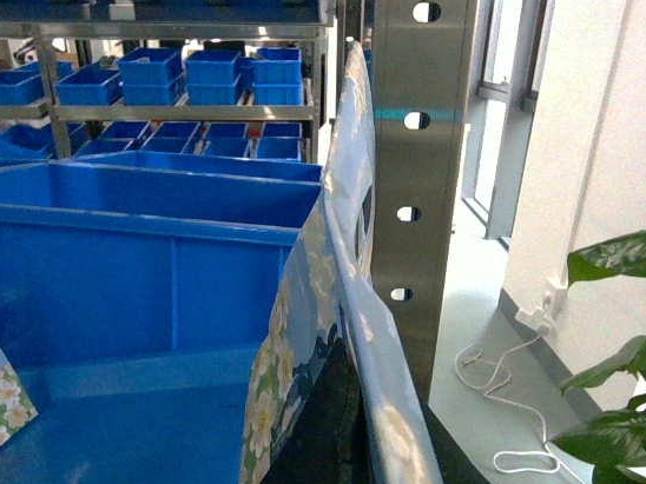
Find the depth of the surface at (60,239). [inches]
Close to 16.9 in.
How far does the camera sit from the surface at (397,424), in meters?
I'd say 0.073 m.
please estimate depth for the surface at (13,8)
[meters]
0.926 m.
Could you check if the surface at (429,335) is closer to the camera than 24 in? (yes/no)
yes
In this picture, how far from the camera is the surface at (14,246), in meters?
It's 0.431 m away.
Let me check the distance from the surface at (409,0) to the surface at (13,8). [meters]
Around 1.033 m, point to point.
